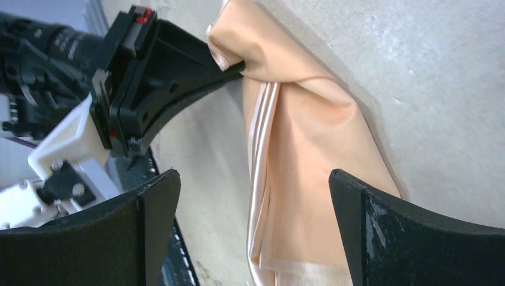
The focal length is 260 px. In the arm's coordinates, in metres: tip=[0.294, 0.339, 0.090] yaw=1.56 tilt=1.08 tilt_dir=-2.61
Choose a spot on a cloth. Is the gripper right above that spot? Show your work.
Cloth: pixel (307, 131)
Where the gripper would land: (310, 165)
Gap right in the picture ≈ -0.001 m
Gap up in the picture ≈ 0.025 m
Picture right, in the arm's axes = (cos(yaw), sin(yaw)) = (cos(1.56), sin(1.56)) = (0.011, 1.000)
Picture up, in the arm's axes = (-sin(yaw), cos(yaw)) = (-1.000, 0.011)
Move = gap right * picture right + gap up * picture up = -0.001 * (0.011, 1.000) + 0.025 * (-1.000, 0.011) = (-0.025, -0.001) m
Goal = tip + move = (0.294, 0.339) + (-0.025, -0.001) = (0.269, 0.338) m
Length of the move = sqrt((-0.025)^2 + (-0.001)^2) = 0.025 m
Lined up (within 0.02 m)? 0.025 >= 0.02, so no
